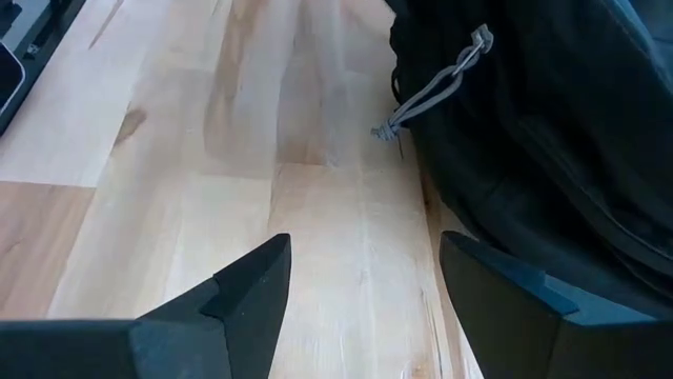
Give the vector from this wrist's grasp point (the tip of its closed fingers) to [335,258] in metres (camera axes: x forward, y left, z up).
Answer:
(0.065, 0.011, -0.016)

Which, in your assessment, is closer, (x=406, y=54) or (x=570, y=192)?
(x=570, y=192)

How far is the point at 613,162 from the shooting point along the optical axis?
132mm

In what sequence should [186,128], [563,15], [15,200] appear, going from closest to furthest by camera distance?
1. [563,15]
2. [15,200]
3. [186,128]

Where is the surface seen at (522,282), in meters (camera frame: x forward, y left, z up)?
(0.070, -0.038, -0.019)

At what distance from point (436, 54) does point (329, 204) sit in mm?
97

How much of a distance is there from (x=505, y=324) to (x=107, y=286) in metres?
0.16

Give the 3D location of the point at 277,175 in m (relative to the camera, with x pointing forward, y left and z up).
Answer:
(0.194, 0.034, 0.009)

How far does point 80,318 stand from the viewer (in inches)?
5.64

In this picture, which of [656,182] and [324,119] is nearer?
[656,182]

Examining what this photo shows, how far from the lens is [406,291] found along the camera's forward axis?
172 millimetres

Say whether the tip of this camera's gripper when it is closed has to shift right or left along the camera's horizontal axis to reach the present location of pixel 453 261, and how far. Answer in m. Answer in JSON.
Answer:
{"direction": "right", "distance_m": 0.022}

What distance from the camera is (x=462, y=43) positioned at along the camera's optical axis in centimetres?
16.3

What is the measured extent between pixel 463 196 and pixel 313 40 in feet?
0.57

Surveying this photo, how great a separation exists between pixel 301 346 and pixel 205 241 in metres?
0.07

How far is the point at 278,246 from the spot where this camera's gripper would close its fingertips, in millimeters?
32

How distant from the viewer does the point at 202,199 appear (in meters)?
0.18

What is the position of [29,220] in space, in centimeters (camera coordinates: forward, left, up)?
(15.6, 14.2, -1.4)

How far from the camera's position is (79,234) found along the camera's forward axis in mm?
157

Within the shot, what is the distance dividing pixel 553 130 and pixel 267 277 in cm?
13.5

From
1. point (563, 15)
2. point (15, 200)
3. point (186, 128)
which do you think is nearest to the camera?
point (563, 15)

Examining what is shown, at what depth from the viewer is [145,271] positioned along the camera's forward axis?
154mm

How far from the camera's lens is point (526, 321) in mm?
66

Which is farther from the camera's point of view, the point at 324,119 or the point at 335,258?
the point at 324,119

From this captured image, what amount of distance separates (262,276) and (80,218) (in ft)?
0.45

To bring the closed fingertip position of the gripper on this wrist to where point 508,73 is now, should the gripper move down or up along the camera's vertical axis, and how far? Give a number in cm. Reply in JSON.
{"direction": "up", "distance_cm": 7.1}

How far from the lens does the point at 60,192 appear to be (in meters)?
0.17
